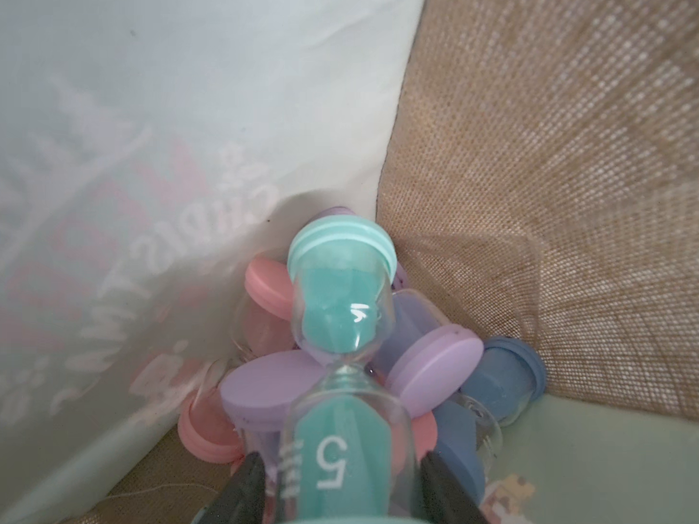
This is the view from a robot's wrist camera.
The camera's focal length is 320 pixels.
Operator: Which direction, left or right, is a sideways-moving arm going if it passes over the lilac cap at x=435, y=364 before the pink cap at x=268, y=286?
Robot: left
Operator: Which side of the pink cap at x=268, y=286 needs a block so the lilac cap at x=435, y=364 can't slide sideways into it, left or right, from the camera's view?
Robot: right
